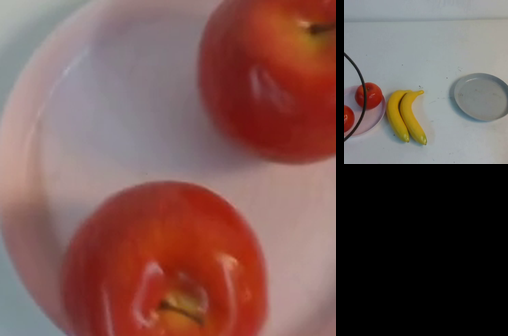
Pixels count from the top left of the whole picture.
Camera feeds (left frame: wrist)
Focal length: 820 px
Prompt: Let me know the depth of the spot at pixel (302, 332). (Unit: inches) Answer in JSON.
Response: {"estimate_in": 14.0}

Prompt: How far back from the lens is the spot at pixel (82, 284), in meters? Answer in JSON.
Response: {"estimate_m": 0.288}

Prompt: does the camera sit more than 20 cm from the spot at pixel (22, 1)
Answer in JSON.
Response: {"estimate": true}

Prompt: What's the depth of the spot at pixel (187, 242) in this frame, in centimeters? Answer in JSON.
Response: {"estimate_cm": 28.7}

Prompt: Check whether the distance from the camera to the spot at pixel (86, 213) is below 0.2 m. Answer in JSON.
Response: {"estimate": false}

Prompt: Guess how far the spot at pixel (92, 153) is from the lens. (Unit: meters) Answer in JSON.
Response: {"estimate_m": 0.374}

